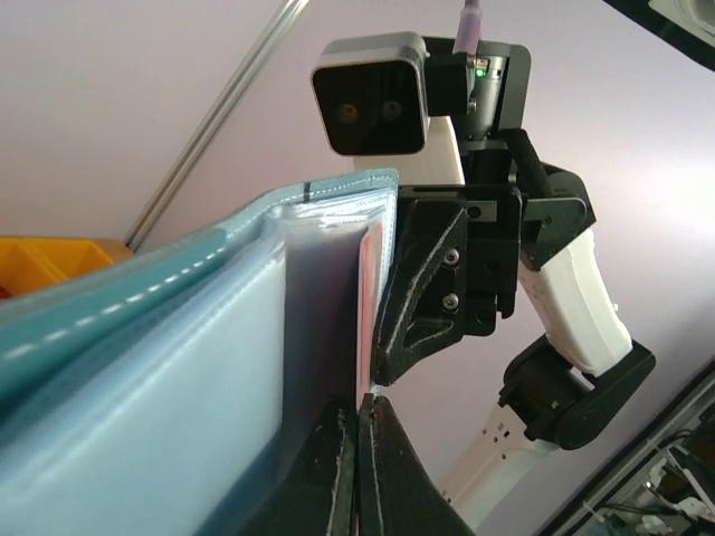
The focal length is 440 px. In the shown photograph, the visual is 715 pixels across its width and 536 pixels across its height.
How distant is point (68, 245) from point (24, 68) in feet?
0.81

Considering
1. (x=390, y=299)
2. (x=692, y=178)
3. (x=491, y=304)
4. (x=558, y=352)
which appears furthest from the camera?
(x=692, y=178)

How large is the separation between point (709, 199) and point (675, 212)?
0.05 m

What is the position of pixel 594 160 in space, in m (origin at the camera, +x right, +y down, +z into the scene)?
(0.410, -0.178, 0.738)

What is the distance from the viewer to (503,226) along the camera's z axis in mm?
197

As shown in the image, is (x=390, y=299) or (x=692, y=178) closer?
(x=390, y=299)

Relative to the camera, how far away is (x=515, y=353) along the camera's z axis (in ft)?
2.58

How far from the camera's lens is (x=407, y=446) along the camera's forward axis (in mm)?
70

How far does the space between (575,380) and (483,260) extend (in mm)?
294

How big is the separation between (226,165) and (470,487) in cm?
73.9

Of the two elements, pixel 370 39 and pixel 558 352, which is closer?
pixel 370 39

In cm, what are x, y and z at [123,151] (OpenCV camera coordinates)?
(-41.4, -20.4, 78.0)

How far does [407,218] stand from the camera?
0.17 meters

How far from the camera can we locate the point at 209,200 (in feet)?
3.02

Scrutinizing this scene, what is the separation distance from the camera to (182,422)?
0.219 feet

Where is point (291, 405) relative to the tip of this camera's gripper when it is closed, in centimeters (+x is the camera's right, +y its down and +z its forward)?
(-1.5, -0.3, 0.1)

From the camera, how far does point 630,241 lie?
0.73m

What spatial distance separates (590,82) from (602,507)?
730 millimetres

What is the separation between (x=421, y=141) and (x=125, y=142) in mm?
753

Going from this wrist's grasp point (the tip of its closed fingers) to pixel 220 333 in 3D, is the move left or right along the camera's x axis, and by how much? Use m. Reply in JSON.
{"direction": "left", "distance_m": 0.023}

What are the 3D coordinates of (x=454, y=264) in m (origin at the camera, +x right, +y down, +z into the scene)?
(0.040, 0.000, 0.174)

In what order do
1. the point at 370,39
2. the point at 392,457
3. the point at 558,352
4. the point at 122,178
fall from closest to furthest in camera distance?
the point at 392,457 → the point at 370,39 → the point at 558,352 → the point at 122,178

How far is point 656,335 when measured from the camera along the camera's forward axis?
0.73m

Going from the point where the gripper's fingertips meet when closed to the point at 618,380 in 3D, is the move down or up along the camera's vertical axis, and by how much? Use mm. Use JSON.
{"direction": "down", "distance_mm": 72}

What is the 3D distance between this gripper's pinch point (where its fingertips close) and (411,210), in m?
0.10

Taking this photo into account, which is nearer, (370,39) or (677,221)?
(370,39)

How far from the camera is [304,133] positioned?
2.832 feet
